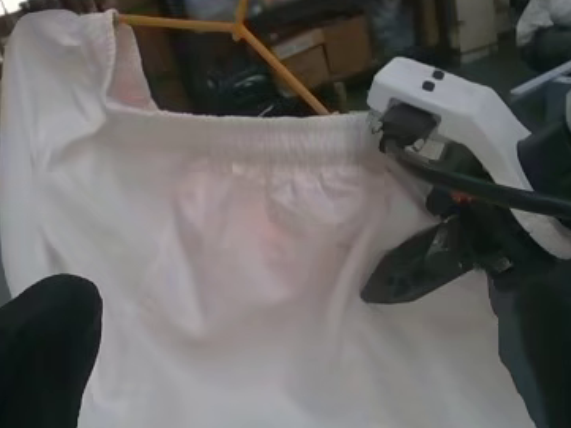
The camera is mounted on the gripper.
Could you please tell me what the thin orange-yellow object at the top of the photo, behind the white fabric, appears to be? It appears to be a clothes hanger.
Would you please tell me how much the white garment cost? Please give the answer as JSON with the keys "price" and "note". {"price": null, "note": "I'm sorry, but the price can't be told from the photo."}
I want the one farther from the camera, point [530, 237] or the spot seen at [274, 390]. spot seen at [274, 390]
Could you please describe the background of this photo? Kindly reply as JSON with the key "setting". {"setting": "a dim, cluttered indoor area with cardboard boxes in the background"}
